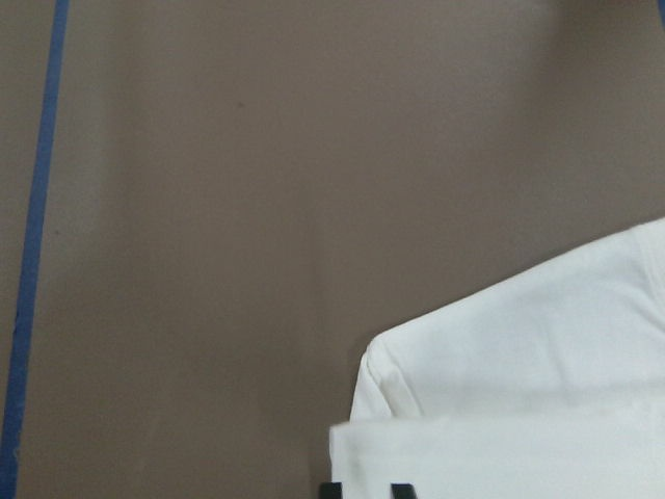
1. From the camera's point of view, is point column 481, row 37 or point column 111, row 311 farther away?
point column 481, row 37
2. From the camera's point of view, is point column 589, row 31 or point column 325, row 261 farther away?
point column 589, row 31
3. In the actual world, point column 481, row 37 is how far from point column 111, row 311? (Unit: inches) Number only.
11.0
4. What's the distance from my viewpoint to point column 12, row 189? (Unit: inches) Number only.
11.3
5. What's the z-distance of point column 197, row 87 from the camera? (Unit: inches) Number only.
12.0
